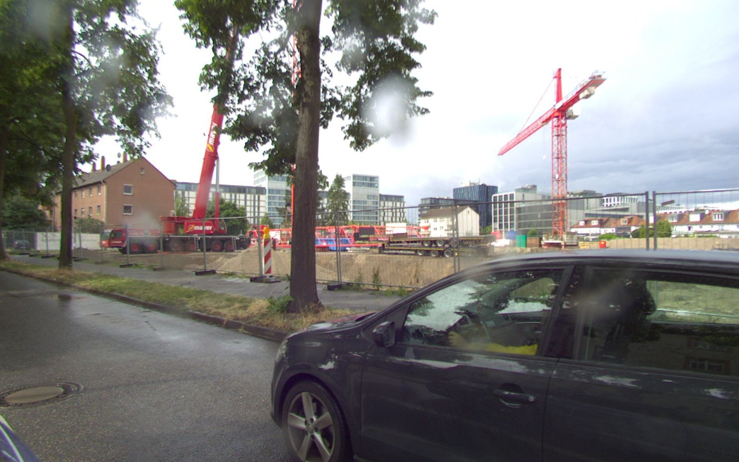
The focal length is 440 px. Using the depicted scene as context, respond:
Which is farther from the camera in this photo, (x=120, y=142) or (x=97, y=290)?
(x=120, y=142)

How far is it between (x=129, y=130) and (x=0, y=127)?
1047 cm

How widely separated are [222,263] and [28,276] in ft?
81.5

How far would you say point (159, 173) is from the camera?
64.2 m

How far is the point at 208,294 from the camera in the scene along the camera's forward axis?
10.2m

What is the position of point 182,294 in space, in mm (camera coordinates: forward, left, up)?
(10395, 4472, -1478)

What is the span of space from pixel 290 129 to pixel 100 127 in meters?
14.1

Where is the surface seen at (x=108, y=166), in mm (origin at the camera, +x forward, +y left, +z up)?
(62364, 37710, 8997)

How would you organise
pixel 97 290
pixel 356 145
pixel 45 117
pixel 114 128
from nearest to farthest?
pixel 356 145 < pixel 97 290 < pixel 114 128 < pixel 45 117

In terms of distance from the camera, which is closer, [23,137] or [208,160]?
[23,137]

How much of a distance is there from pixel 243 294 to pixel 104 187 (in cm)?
5974

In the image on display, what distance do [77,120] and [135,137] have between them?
2.22 m

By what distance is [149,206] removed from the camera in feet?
207

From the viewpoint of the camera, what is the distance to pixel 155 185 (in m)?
63.7

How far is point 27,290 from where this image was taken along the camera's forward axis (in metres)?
12.7

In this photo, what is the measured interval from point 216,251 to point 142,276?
36.1m

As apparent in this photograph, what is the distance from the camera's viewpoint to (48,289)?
43.1 feet

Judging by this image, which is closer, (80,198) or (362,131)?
(362,131)

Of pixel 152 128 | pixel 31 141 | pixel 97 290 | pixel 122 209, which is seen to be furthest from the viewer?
pixel 122 209

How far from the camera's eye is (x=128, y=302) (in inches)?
407

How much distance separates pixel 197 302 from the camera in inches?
367

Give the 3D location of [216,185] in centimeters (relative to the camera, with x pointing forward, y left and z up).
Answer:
(5131, 1814, 520)

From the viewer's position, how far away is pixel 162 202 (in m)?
64.4
